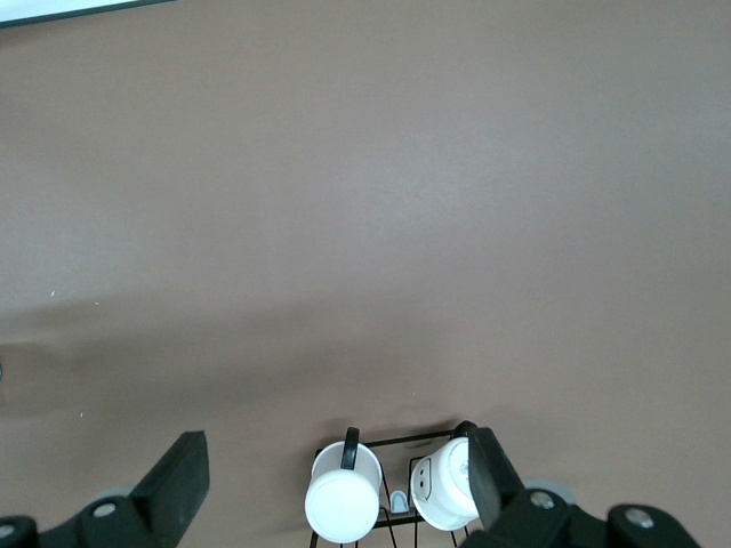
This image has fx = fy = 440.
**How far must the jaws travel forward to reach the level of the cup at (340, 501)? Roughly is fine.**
The approach depth from the fingertips to the cup at (340, 501) is about 31 cm.

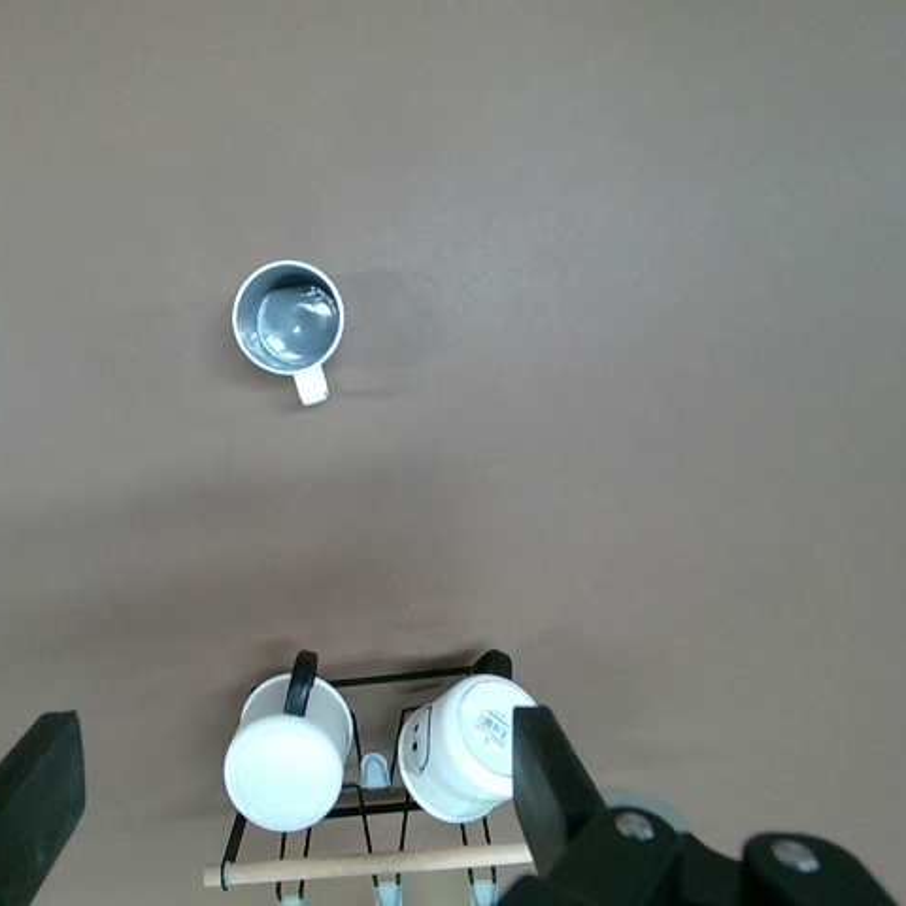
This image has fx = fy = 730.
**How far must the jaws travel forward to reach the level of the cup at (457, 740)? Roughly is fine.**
The approach depth from the fingertips to the cup at (457, 740) is about 33 cm.

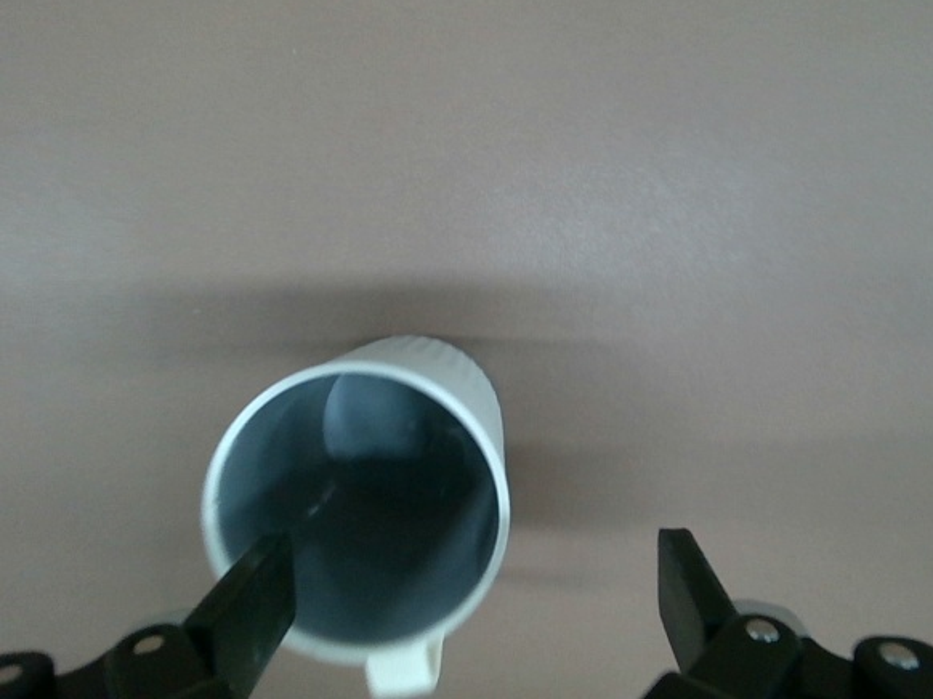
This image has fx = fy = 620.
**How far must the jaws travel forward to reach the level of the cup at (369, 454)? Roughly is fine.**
The approach depth from the fingertips to the cup at (369, 454) is about 8 cm.

